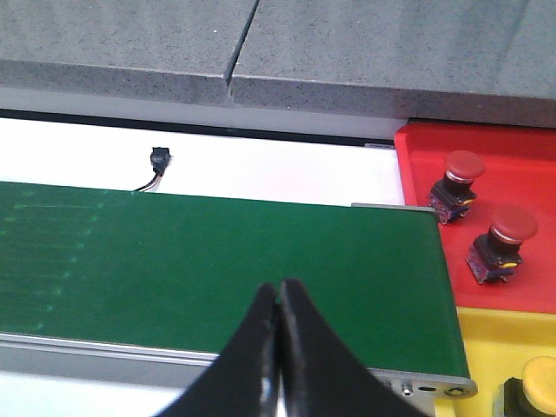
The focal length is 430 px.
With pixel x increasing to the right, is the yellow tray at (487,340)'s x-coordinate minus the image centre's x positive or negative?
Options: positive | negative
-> positive
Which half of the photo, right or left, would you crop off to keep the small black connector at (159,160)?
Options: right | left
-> right
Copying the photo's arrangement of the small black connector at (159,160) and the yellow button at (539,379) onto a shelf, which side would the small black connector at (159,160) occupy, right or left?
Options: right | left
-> left
